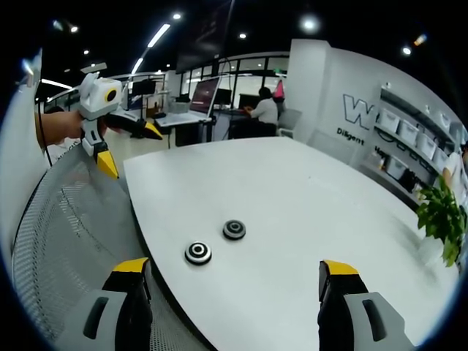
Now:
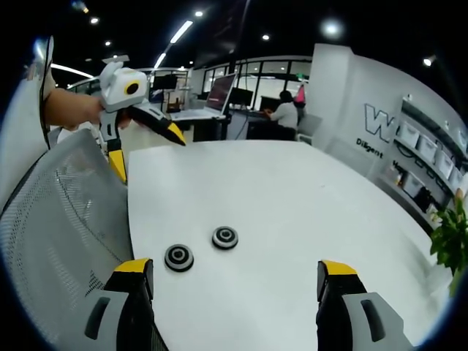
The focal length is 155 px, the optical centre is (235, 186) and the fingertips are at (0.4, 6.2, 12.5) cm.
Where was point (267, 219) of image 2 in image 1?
[266, 210]
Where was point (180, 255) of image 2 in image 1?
[199, 250]
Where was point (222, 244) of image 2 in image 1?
[233, 235]
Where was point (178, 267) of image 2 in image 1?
[198, 260]
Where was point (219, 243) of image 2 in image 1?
[230, 234]
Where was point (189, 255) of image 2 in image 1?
[208, 249]
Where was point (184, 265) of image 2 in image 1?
[204, 258]
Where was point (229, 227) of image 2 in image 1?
[237, 220]
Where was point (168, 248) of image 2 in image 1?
[187, 245]
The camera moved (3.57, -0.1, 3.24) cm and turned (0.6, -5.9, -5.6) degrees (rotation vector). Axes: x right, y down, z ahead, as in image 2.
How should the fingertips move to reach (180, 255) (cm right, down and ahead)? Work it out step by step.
In image 1: (199, 250)
Lens distortion: too large to triangulate
Depth ≈ 19.9 cm
Right of the camera ≈ -8.1 cm
Down from the camera ≈ 10.1 cm
From the fingertips = (right, down, depth) − fingertips = (-8.1, 10.1, 19.9) − (0.4, 6.2, 12.5) = (-8.5, 3.9, 7.4) cm
Is that point where the fingertips would close? no
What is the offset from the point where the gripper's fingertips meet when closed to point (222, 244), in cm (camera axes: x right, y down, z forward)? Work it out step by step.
In image 1: (233, 235)
Lens distortion: small
Without the rotation = (233, 235) rotated by (-0.6, 5.9, 5.6) degrees = (244, 237)
Parallax in x = 244 − 222 = 22 px
Pixels from centre = 244 − 235 = 9 px
Depth = (focal length × move right − pixels from centre × move ahead) ÷ parallax = (155 × 3.57 − 9 × 3.24) ÷ 22 = (553.35 − 29.16) ÷ 22 = 524.19 ÷ 22 = 23.8 cm
Right of the camera ≈ -2.1 cm
Down from the camera ≈ 9.5 cm
From the fingertips = (right, down, depth) − fingertips = (-2.1, 9.5, 23.8) − (0.4, 6.2, 12.5) = (-2.5, 3.3, 11.3) cm
Is that point where the fingertips would close? no
